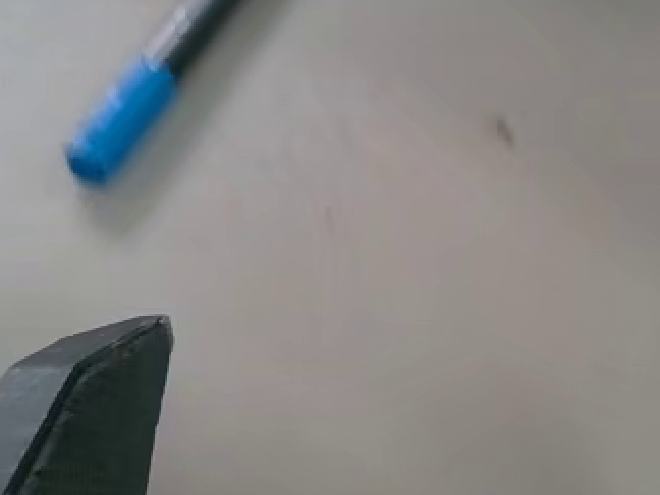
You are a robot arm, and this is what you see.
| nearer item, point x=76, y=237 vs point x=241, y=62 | point x=76, y=237 |
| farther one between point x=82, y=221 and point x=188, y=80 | point x=188, y=80 |
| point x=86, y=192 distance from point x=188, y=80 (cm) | 4 |
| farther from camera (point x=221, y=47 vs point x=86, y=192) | point x=221, y=47 |
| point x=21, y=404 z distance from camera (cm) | 7 |
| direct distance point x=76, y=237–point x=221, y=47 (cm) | 7 |
